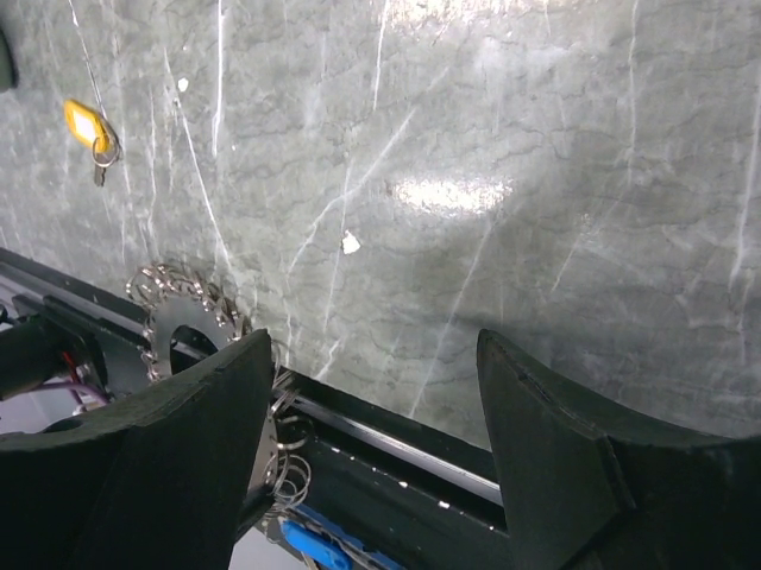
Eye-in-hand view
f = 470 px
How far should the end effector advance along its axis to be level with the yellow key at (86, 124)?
6.2 in
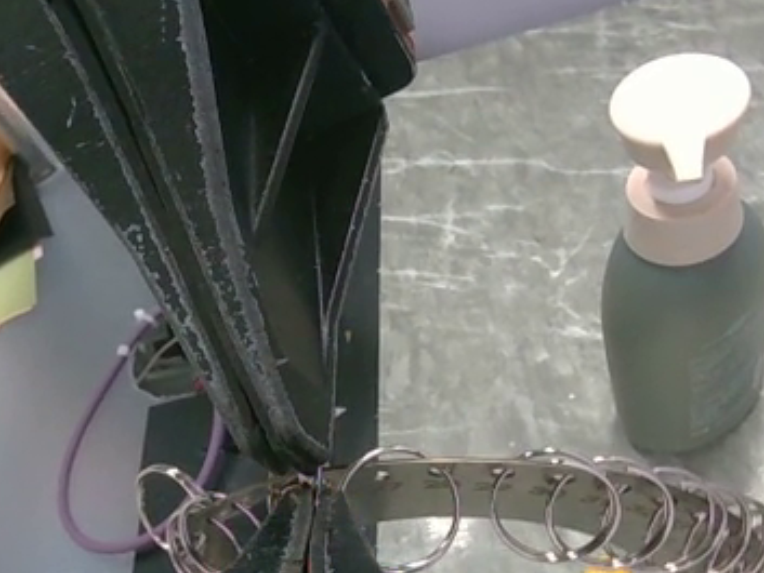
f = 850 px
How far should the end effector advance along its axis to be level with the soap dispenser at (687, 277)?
7.2 in
